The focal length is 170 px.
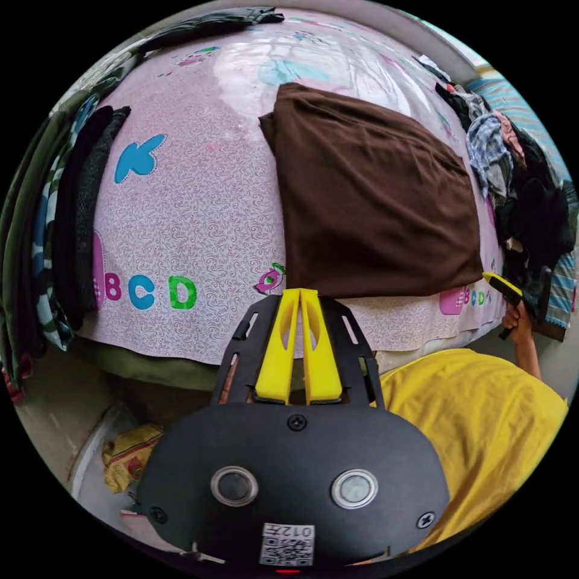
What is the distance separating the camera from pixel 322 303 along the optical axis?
10.8 cm

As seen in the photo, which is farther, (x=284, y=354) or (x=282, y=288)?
(x=282, y=288)

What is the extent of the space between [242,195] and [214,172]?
0.056 m

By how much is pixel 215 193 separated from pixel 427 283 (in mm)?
348

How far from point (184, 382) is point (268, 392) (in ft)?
0.818

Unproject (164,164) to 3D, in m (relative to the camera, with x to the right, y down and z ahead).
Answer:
(-0.183, -0.186, 0.158)

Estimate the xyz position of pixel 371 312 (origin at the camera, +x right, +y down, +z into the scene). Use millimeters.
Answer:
(125, 28, 249)

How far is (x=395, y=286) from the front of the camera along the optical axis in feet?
0.749

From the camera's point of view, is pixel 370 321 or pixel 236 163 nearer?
pixel 236 163

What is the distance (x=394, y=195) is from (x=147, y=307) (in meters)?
0.400

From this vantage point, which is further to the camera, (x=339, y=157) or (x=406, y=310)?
(x=406, y=310)

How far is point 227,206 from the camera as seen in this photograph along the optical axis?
187mm

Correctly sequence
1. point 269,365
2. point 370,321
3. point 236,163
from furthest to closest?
1. point 370,321
2. point 236,163
3. point 269,365

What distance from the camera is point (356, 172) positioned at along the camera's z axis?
0.190m

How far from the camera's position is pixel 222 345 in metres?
0.202

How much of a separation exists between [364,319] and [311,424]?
23.1 cm

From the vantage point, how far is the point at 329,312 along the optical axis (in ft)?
0.331

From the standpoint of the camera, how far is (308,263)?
20.9cm

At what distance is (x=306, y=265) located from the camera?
209 mm

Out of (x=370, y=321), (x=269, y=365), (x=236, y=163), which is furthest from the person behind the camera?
(x=370, y=321)

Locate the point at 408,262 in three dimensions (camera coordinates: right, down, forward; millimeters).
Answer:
(179, -48, 221)

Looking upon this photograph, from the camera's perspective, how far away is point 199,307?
0.197 metres

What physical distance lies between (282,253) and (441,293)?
0.343m
